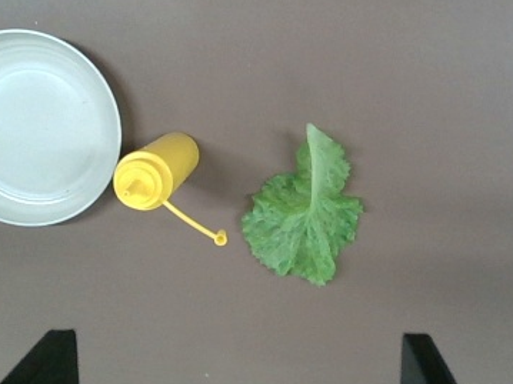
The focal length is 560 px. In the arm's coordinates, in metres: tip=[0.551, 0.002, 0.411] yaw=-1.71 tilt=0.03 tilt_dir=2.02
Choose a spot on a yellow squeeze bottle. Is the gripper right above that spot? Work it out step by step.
Yellow squeeze bottle: at (155, 170)
Spot straight below the gripper: (276, 149)
Offset right in the image ≈ -0.091 m
Offset up in the image ≈ 0.006 m (measured parallel to the ground, though from here the point appears below the landing spot)
Image right, in the arm's axes = (cos(yaw), sin(yaw)) = (cos(-1.71), sin(-1.71)) = (-0.139, -0.990)
Image up, in the arm's axes = (-sin(yaw), cos(yaw)) = (0.990, -0.139)
Move = offset right × image right + offset up × image up = -0.091 × (-0.139, -0.990) + 0.006 × (0.990, -0.139) = (0.019, 0.089) m
New position = tip + move = (0.551, 0.002) + (0.019, 0.089) = (0.570, 0.091) m
Length of the move = √(0.019² + 0.089²) = 0.091 m
Lined up (within 0.02 m)? 0.091 ≥ 0.02, so no
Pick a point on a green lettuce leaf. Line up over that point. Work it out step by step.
Green lettuce leaf: at (297, 227)
Spot straight below the gripper: (276, 149)
Offset right in the image ≈ 0.021 m
Offset up in the image ≈ -0.078 m
Image right, in the arm's axes = (cos(yaw), sin(yaw)) = (cos(-1.71), sin(-1.71)) = (-0.139, -0.990)
Image up, in the arm's axes = (-sin(yaw), cos(yaw)) = (0.990, -0.139)
Move = offset right × image right + offset up × image up = 0.021 × (-0.139, -0.990) + (-0.078) × (0.990, -0.139) = (-0.080, -0.010) m
New position = tip + move = (0.551, 0.002) + (-0.080, -0.010) = (0.471, -0.008) m
Length of the move = √((-0.080)² + (-0.010)²) = 0.081 m
Lined up before moving (within 0.02 m)? 0.081 ≥ 0.02, so no
